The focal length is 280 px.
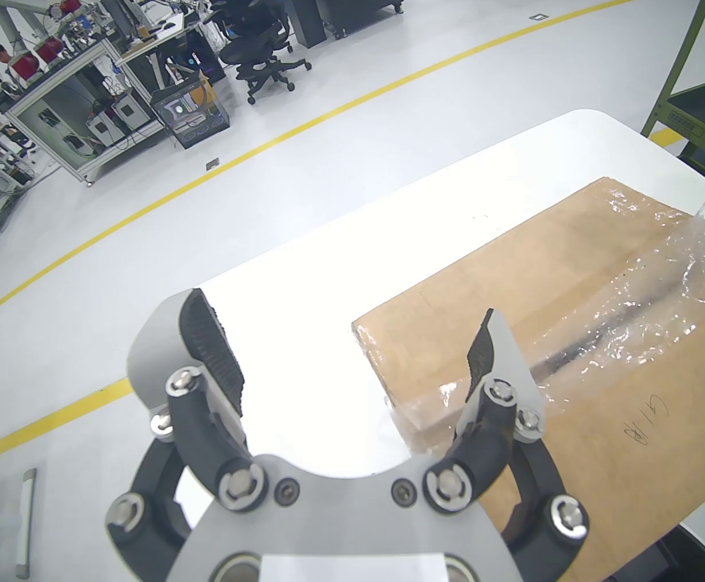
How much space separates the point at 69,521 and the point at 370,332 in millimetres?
1708

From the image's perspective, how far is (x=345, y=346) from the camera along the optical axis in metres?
0.44

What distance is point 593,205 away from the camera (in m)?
0.26

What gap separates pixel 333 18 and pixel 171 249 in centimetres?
291.8

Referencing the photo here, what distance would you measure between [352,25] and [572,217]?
3.80 metres

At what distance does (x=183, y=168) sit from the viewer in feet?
7.33

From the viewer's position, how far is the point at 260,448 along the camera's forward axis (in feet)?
1.29

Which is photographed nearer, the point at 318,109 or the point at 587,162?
the point at 587,162

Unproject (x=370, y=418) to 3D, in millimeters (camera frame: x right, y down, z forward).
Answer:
(25, 177, 376)

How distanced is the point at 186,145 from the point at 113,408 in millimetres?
2218

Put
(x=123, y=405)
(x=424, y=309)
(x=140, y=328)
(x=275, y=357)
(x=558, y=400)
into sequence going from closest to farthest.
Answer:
(x=558, y=400), (x=424, y=309), (x=275, y=357), (x=123, y=405), (x=140, y=328)

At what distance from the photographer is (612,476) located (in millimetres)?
162

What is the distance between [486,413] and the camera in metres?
0.08

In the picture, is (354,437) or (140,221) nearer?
(354,437)

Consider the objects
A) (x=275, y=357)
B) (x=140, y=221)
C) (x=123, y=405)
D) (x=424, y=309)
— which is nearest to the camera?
(x=424, y=309)

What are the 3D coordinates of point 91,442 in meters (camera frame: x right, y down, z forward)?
(-1.222, 0.706, 1.162)

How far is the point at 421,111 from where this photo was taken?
1.80m

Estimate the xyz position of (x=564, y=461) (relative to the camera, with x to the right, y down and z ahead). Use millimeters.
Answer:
(143, 114, 174)

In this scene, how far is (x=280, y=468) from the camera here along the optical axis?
0.212 ft

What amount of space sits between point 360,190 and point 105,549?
196.9 centimetres

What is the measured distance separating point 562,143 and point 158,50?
314.4 centimetres

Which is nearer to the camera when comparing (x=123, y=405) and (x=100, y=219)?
(x=123, y=405)

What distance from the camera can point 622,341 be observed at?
0.20m
